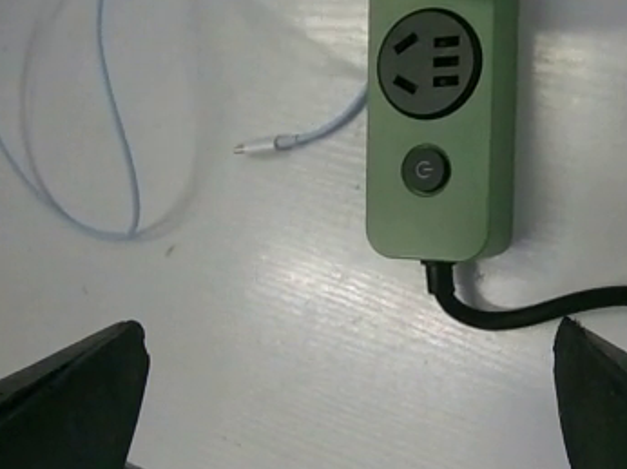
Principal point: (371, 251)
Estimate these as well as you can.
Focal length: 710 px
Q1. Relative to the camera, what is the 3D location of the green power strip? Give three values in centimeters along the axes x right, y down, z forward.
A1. 2.4, -7.4, 23.2

